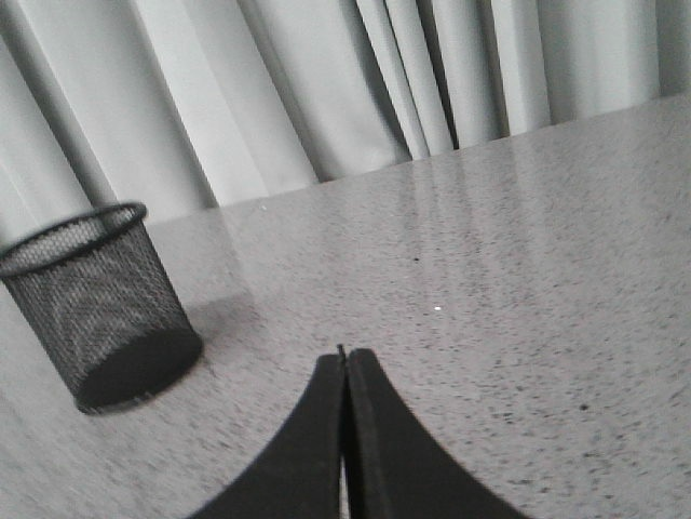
nearest to cam (the point at x=473, y=256|the bucket at x=103, y=304): bucket at x=103, y=304
farther one between the point at x=253, y=169 and the point at x=612, y=228: point at x=253, y=169
the bucket at x=103, y=304–the point at x=334, y=87 distance (inches): 15.6
the point at x=261, y=310 distance from lens (inches): 14.4
